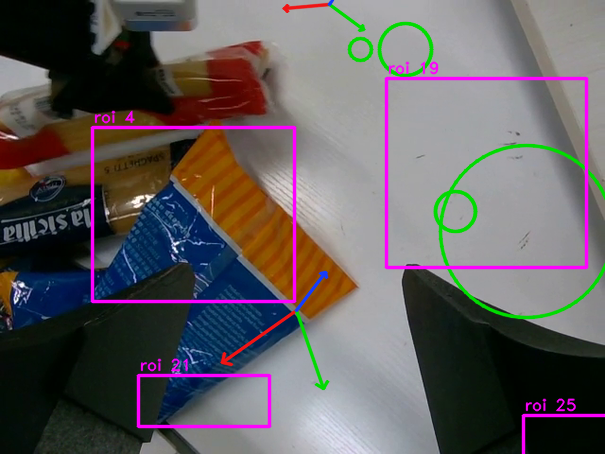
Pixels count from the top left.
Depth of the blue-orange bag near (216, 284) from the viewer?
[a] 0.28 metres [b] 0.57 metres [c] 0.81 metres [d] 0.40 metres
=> a
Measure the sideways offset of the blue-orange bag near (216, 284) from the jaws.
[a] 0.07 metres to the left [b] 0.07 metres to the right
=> a
